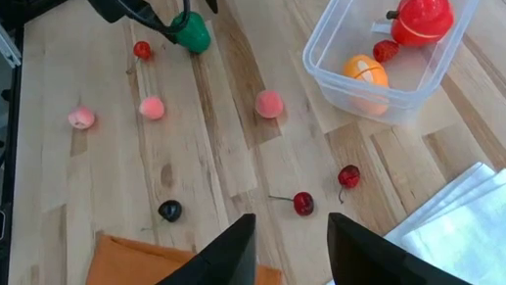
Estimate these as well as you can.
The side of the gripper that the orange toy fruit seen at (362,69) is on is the right.
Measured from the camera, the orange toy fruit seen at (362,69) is 0.33 m away.
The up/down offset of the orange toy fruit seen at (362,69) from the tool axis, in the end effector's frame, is 0.04 m up.
